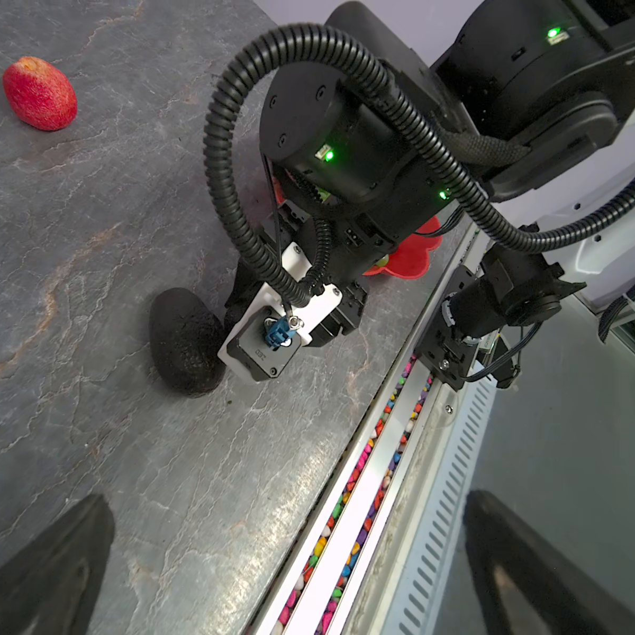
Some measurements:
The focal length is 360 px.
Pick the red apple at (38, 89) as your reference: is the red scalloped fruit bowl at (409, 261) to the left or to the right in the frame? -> right
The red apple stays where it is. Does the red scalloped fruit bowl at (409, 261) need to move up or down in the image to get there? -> up
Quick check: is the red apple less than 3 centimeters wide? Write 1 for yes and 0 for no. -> 0
